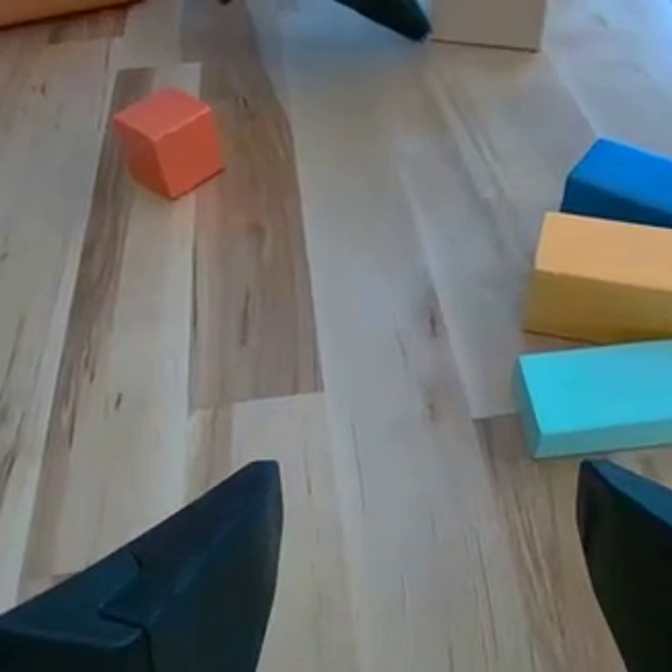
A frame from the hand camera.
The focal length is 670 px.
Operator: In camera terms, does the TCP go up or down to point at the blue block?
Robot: up
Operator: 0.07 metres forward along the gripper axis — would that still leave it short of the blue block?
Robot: yes
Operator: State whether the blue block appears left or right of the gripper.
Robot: right
